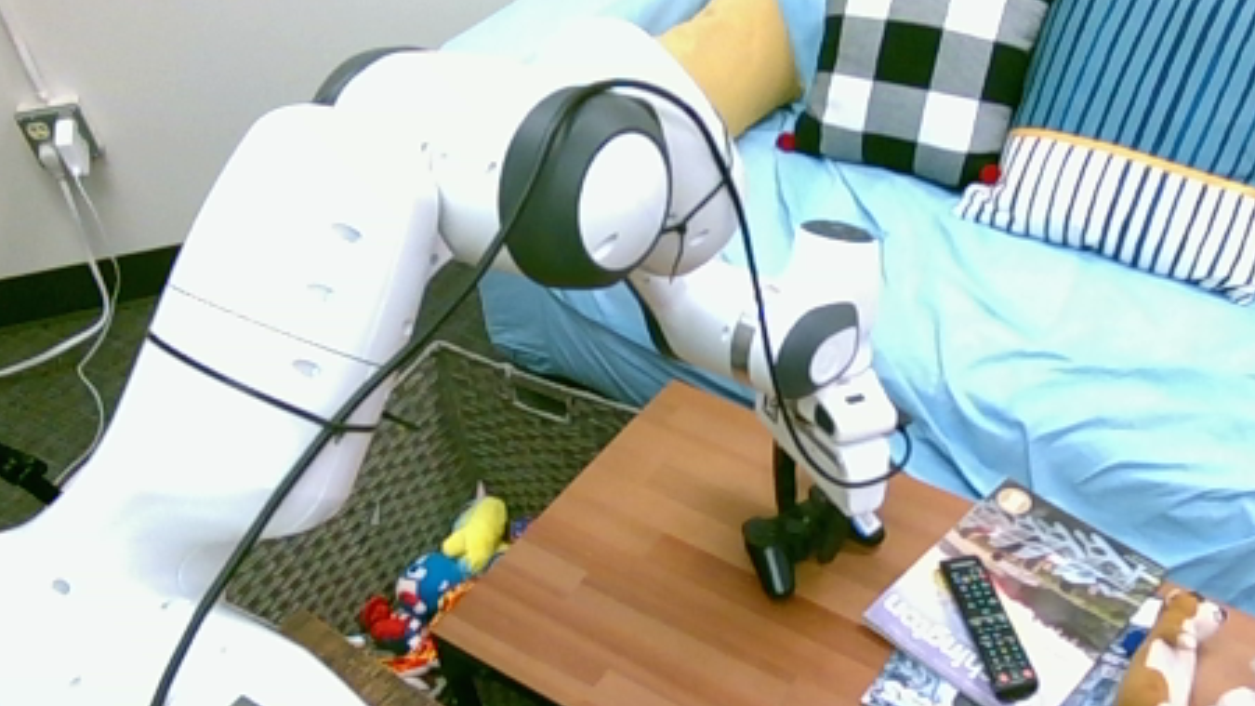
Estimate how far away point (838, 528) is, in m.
1.16
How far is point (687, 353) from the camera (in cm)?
100.7
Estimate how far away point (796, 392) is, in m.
0.97
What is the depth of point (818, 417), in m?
1.07
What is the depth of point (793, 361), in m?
0.95
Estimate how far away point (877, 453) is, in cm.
106.5
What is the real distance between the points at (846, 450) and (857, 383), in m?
0.07
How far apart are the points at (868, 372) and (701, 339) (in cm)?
18.4
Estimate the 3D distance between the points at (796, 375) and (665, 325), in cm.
12.6
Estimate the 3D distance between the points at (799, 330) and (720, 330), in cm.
7.2
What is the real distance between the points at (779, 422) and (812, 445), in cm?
6.9
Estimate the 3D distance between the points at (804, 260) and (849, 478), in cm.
21.0
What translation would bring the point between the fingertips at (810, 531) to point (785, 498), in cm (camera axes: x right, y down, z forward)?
-2.6, -3.6, 1.4
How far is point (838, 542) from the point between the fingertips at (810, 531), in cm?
5.5
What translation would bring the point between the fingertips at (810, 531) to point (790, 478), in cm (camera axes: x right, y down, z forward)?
-2.1, -5.7, -0.1
